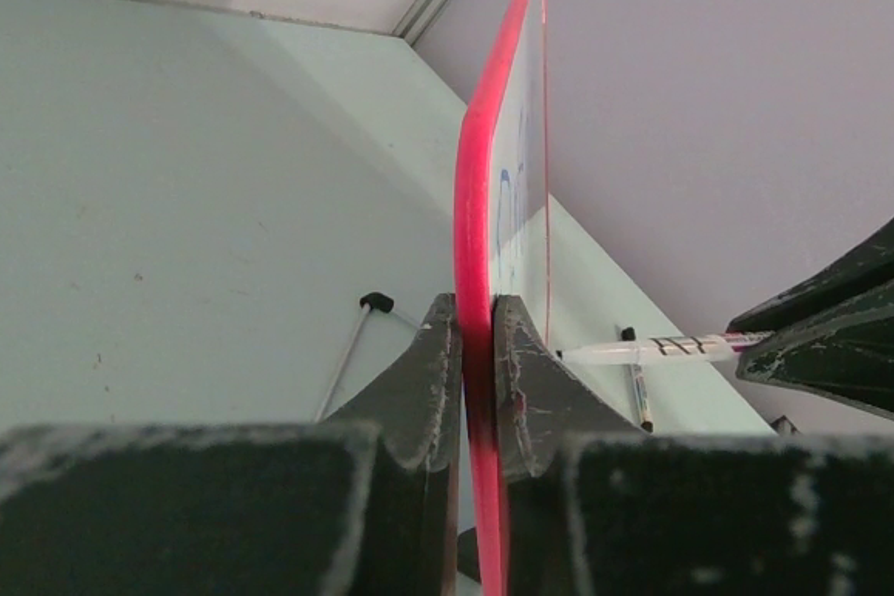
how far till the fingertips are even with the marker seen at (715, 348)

Approx. 4.5 centimetres.

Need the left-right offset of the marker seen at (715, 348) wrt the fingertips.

For the marker seen at (715, 348): 8.7 centimetres right.

